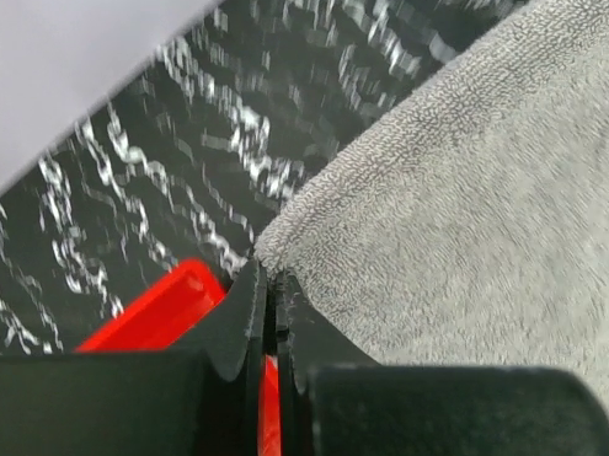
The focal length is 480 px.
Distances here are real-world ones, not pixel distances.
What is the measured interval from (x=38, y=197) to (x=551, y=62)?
671 mm

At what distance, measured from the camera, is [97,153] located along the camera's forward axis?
0.642 metres

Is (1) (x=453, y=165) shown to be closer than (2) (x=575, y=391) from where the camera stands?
No

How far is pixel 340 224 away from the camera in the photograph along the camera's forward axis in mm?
148

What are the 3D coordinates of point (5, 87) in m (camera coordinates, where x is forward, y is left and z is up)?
(0.547, 0.358, 0.168)

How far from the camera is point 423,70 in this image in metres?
0.581

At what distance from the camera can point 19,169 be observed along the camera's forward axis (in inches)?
25.79

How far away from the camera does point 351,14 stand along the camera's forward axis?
618 millimetres

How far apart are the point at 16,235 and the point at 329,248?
2.067 ft

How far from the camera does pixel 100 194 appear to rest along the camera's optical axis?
2.055 ft

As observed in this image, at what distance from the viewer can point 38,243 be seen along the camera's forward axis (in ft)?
2.055

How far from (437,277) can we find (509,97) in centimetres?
6.5

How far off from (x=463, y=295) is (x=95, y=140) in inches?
23.75

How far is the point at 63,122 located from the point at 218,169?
9.57 inches

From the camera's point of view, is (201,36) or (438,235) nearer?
(438,235)

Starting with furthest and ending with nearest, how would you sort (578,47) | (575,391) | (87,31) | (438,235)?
(87,31)
(438,235)
(578,47)
(575,391)

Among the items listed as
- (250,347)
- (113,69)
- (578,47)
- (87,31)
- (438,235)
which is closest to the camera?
(250,347)

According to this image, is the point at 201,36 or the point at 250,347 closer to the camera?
the point at 250,347

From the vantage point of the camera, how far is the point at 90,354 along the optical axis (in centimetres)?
3.3

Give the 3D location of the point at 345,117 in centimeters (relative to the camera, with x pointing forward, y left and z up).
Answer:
(58.7, -4.9, 13.6)

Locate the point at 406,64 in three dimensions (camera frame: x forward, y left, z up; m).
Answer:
(0.587, -0.125, 0.201)

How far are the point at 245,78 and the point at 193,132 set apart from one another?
0.099 metres

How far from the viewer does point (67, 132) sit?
0.660 metres
